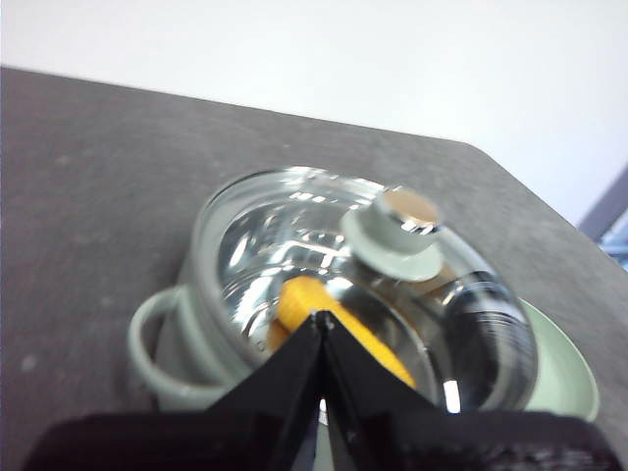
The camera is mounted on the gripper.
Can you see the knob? Yes.
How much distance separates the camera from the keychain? Not found.
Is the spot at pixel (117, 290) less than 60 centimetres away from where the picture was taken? Yes.
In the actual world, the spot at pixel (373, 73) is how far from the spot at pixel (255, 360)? Approx. 77.5 centimetres.
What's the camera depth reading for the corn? Approx. 33.8 centimetres.
